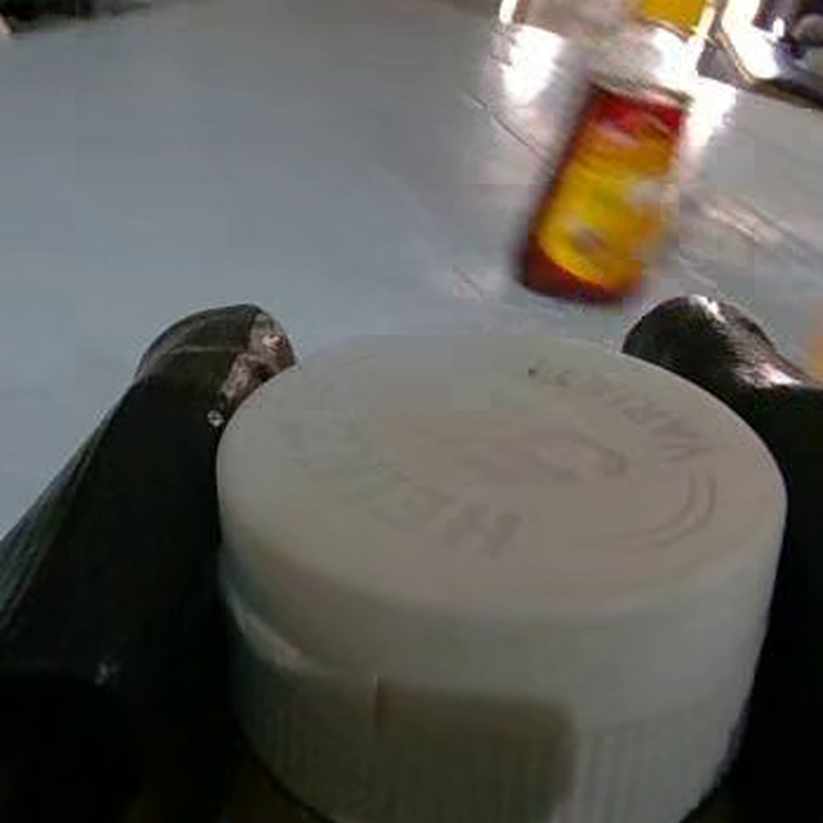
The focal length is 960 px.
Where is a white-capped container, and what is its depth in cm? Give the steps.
Pixel: (505, 543)
Opposite edges: (227, 597), (767, 597)
Size in pixels = 767 − 227 = 540 px
Actual size ≈ 3.3 cm
Depth = focal length × actual size / size in pixels = 960 × 3.3 / 540 = 5.9 cm
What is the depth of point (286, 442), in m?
0.065
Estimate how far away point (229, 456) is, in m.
0.064
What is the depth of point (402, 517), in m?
0.058
